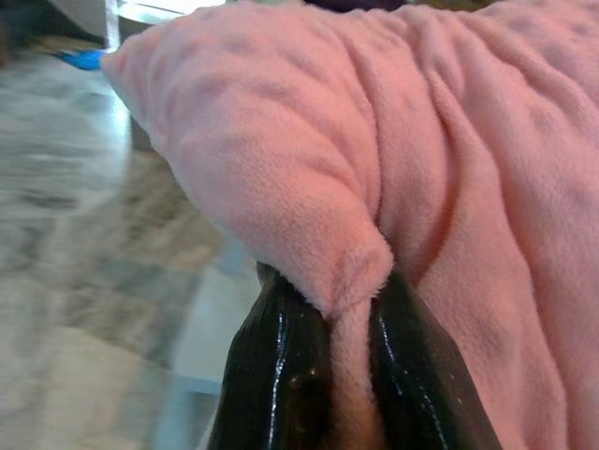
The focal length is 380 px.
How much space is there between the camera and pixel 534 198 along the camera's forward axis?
0.302 feet

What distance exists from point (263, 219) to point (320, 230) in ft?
0.035

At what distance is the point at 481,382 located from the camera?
0.253ft

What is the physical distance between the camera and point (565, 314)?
0.283 feet

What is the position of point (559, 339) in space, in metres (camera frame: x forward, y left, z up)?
(0.086, -0.058, -0.026)

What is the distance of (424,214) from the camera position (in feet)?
0.306

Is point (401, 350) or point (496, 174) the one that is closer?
point (401, 350)

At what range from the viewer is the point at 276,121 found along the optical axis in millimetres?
81

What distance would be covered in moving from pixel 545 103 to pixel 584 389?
75 millimetres

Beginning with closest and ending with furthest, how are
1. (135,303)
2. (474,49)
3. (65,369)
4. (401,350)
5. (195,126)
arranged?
(401,350) < (195,126) < (474,49) < (65,369) < (135,303)

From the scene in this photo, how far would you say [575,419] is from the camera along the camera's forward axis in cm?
8.3

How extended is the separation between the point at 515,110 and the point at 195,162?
0.087 meters

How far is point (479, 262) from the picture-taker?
0.086 m

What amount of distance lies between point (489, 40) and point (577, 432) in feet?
0.378

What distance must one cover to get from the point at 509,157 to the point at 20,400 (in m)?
1.080

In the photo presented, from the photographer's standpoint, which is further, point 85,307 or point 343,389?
point 85,307

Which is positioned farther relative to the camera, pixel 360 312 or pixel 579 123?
pixel 579 123

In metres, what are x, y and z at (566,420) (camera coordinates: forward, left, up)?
(0.082, -0.057, -0.042)

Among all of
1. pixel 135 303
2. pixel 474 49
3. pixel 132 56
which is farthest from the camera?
pixel 135 303

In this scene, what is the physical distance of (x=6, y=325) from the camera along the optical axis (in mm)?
925

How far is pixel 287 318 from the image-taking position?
2.46 inches

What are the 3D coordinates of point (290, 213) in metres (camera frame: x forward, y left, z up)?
(0.068, 0.002, 0.002)
